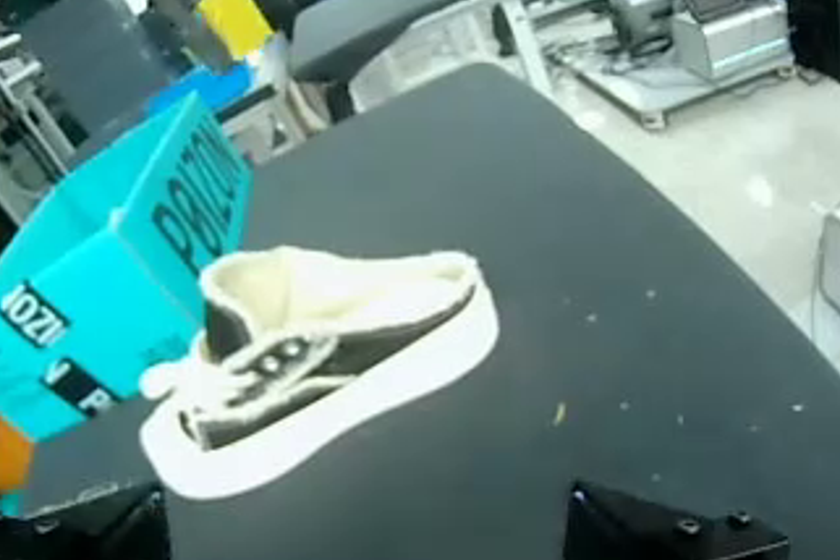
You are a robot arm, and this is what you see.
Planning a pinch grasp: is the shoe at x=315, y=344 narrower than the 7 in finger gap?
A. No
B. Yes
B
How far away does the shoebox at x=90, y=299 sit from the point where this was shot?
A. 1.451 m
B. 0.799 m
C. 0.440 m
C
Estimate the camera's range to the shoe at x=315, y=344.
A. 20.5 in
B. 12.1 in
B
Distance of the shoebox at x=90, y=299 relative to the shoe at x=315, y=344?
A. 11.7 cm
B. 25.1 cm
B
